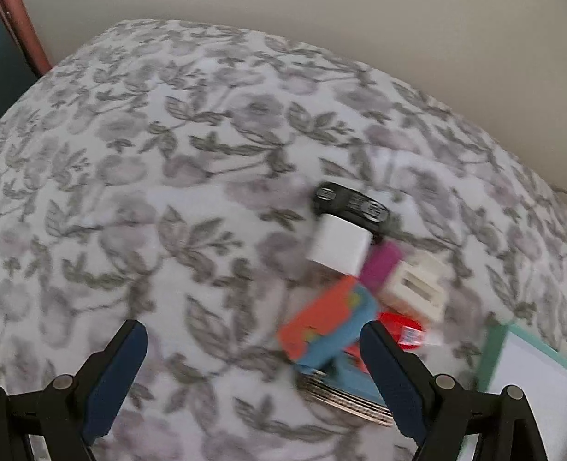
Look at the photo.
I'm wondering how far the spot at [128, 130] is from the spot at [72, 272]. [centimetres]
18.0 centimetres
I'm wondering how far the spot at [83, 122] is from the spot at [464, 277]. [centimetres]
49.7 centimetres
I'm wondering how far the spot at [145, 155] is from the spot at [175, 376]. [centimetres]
22.5 centimetres
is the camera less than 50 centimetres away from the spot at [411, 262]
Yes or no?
yes
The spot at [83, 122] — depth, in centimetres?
30.1 centimetres
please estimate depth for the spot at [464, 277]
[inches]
9.2 inches
